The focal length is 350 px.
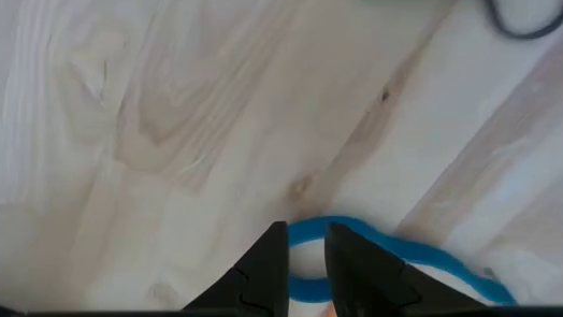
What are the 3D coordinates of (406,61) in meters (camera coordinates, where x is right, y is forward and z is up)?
(0.052, 0.148, 0.040)

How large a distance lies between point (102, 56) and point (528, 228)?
223mm

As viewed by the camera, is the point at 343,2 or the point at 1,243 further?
the point at 1,243

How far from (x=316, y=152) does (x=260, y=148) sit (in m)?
0.026

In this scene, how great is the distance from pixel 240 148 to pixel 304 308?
4.30 inches

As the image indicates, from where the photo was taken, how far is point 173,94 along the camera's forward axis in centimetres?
15.0

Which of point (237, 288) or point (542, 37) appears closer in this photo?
point (237, 288)

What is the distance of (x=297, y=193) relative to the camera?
0.172 metres

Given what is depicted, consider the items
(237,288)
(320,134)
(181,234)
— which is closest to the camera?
(237,288)

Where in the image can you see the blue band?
(313, 229)

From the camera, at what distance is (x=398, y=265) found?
0.240ft

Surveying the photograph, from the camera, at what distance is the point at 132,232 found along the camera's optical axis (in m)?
0.179

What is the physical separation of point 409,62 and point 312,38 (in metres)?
0.042

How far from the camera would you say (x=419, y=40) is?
0.473 ft

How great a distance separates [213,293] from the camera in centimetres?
6.2

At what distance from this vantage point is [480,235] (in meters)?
0.186

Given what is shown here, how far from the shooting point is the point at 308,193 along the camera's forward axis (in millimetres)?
173

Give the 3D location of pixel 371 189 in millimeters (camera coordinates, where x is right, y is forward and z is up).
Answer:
(44, 172, -15)
